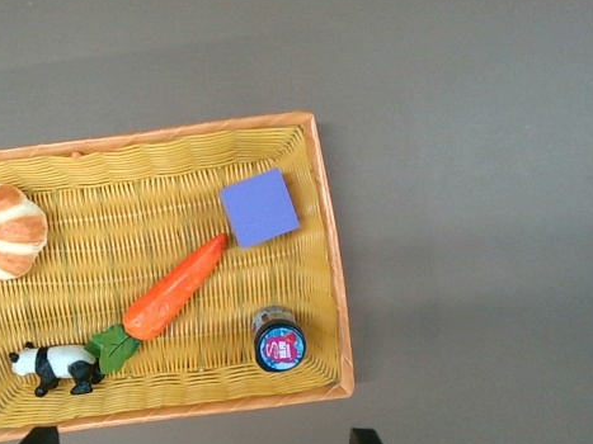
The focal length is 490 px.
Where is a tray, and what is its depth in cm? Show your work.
Position in the image: (131, 202)
Edge pixels: (112, 137), (150, 420)
Size in pixels = sqrt((150 - 112)**2 + (420 - 137)**2) = 286 px
True size ~ 27.7 cm
Distance from the camera = focal length * true size / size in pixels = 490 * 27.7 / 286 = 47.5 cm
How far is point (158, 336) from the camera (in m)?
0.538
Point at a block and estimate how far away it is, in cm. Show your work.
Position in the image: (258, 203)
Edge pixels: (230, 219), (289, 197)
Size in pixels = sqrt((289 - 230)**2 + (219 - 197)**2) = 63 px
True size ~ 6.0 cm
Distance from the camera = focal length * true size / size in pixels = 490 * 6.0 / 63 = 46.7 cm
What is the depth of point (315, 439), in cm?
55.3
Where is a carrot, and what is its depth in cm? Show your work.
Position in the image: (145, 320)
Edge pixels: (130, 334), (226, 238)
Size in pixels = sqrt((226 - 130)**2 + (334 - 238)**2) = 136 px
True size ~ 13.8 cm
Distance from the camera = focal length * true size / size in pixels = 490 * 13.8 / 136 = 49.7 cm
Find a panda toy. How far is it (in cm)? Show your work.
Position in the image: (66, 360)
Edge pixels: (12, 369), (98, 369)
Size in pixels = 98 - 12 = 86 px
True size ~ 9.1 cm
Distance from the camera = focal length * true size / size in pixels = 490 * 9.1 / 86 = 51.8 cm
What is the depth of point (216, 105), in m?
0.519
